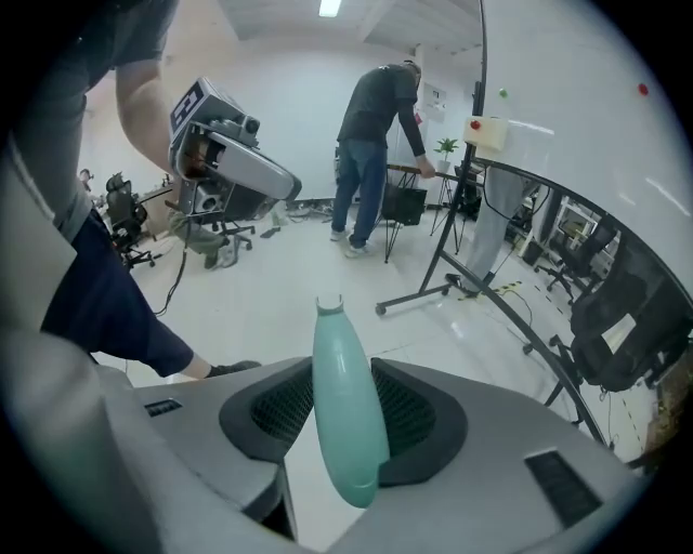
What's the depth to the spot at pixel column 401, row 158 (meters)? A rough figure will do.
Somewhere near 1.99 meters.
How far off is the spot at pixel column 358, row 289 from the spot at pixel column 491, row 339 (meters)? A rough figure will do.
The distance is about 1.01 meters.
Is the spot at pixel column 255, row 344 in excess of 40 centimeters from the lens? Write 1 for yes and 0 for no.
1
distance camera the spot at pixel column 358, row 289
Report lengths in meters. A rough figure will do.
Maybe 1.21 meters.
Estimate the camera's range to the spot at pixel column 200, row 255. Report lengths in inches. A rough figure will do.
Somewhere near 60 inches.
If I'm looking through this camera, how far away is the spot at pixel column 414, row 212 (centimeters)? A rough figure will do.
Its depth is about 214 centimeters.
